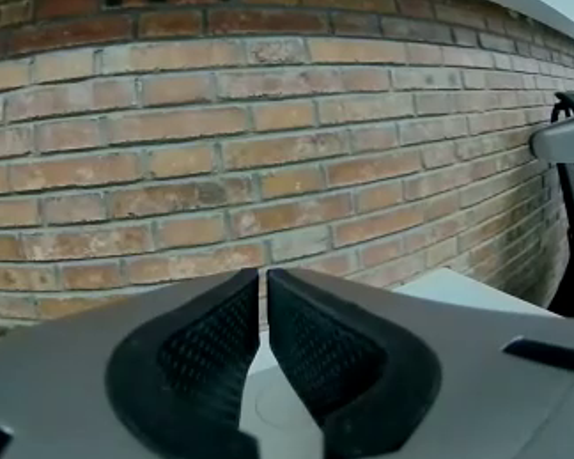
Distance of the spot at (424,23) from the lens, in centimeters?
about 46 cm

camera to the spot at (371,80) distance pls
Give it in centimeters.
about 45 cm

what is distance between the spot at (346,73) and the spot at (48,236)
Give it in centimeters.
about 59 cm

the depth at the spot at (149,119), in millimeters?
about 347 mm

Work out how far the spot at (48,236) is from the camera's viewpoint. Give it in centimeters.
about 35 cm

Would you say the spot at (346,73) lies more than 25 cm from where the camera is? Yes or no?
yes

